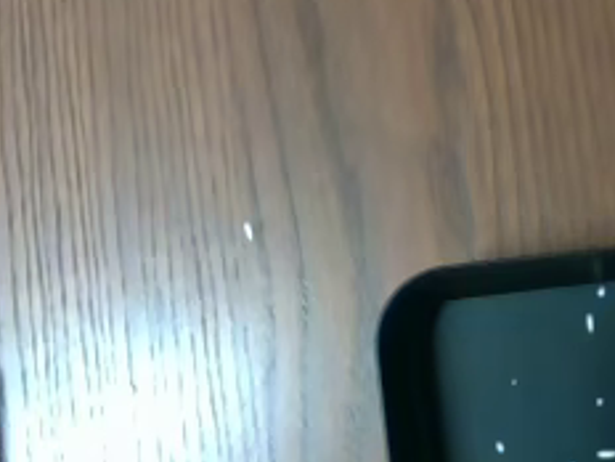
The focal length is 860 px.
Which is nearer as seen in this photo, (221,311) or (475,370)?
(475,370)

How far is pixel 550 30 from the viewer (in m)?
0.328

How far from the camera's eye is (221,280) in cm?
34.2

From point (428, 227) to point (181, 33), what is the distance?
0.126m

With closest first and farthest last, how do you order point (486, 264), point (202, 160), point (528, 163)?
point (486, 264) → point (528, 163) → point (202, 160)

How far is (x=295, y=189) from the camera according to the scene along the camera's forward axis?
340 mm

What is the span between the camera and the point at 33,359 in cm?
35.1

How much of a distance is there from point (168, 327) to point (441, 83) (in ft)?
0.466

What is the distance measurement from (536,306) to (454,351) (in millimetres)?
35

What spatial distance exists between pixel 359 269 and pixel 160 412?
0.307ft

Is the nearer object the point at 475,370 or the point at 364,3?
the point at 475,370

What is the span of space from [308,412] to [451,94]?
13.4 centimetres

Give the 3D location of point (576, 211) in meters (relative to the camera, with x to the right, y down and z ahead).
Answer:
(0.103, -0.008, 0.320)

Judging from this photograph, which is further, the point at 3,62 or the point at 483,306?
the point at 3,62

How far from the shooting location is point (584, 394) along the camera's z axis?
310 millimetres

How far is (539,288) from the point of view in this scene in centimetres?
31.4

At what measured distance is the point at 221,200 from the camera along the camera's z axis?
34.5 cm

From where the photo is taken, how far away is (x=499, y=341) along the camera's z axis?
31.7 centimetres

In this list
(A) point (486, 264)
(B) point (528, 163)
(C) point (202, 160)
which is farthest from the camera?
(C) point (202, 160)

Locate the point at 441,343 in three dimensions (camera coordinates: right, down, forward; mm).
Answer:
(51, 42, 321)

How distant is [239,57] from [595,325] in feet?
0.569

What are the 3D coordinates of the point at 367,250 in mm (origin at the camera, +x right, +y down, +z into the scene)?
(24, 8, 333)

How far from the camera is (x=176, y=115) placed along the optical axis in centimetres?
35.2
